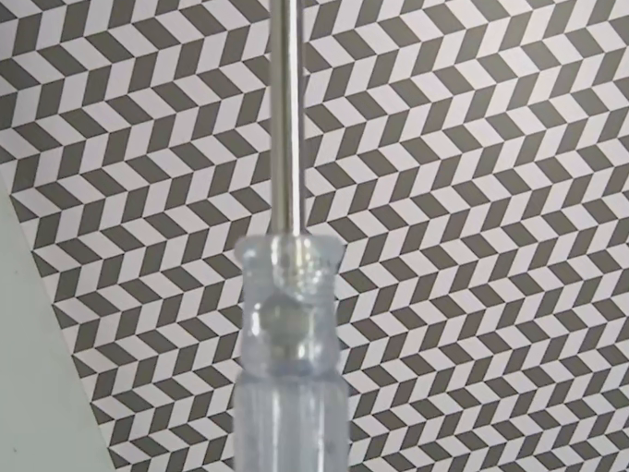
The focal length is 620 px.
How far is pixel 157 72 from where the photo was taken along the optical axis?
0.502 meters

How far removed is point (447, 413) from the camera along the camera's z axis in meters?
0.650

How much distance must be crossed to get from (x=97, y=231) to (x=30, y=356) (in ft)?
0.392

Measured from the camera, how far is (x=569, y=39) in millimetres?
542

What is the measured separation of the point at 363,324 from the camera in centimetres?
60.0

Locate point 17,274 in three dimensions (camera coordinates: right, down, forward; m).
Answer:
(-0.228, 0.029, 0.461)

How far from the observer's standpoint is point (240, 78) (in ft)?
1.681

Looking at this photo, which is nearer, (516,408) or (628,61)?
(628,61)

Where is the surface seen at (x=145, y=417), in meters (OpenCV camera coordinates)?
(-0.163, 0.165, 0.590)

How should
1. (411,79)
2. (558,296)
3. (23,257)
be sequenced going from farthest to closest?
(558,296), (411,79), (23,257)

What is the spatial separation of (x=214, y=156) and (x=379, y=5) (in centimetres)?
18.1

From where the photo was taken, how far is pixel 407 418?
0.644 metres

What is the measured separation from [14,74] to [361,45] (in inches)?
11.26

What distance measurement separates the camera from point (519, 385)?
654 mm

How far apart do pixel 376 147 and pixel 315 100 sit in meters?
0.067

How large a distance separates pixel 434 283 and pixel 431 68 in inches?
7.40

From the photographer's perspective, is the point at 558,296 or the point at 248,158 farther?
the point at 558,296

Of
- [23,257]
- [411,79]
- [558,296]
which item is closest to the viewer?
[23,257]

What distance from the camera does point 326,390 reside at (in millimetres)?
75

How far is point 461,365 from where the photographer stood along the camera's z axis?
24.96 inches

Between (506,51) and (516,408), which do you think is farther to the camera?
(516,408)

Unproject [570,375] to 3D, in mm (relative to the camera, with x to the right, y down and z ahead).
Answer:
(260, 133, 659)

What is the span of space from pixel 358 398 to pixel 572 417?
23.3 cm
